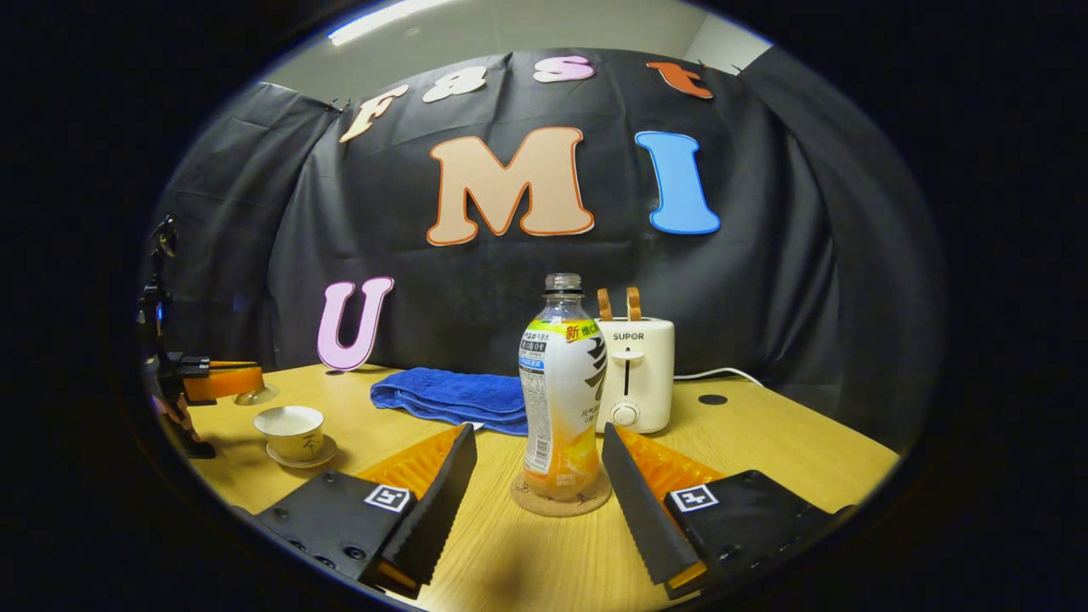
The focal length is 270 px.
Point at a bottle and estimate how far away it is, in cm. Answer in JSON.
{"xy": [561, 354], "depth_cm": 13.8}
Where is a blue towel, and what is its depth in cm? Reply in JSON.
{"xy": [455, 398], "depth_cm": 33.4}
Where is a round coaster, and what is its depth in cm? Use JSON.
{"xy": [546, 507], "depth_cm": 14.7}
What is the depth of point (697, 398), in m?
0.344
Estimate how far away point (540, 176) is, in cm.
47.0
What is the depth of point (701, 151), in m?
0.415
